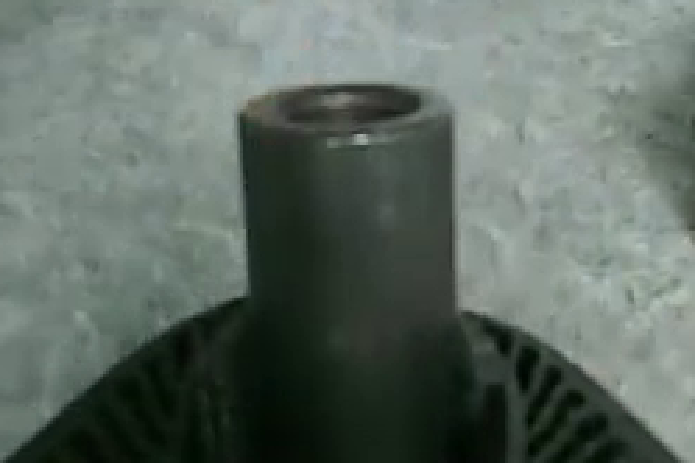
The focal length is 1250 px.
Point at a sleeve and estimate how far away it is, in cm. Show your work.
Pixel: (347, 263)
Endpoints: (246, 303), (455, 301)
Span in pixels = sqrt((455 - 246)^2 + (303 - 301)^2) = 209 px
Physical span ≈ 1.9 cm
Depth = focal length * physical span / span in pixels = 1250 * 1.9 / 209 = 11.4 cm
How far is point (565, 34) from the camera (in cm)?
32.9
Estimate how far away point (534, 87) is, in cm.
31.4
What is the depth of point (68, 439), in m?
0.100
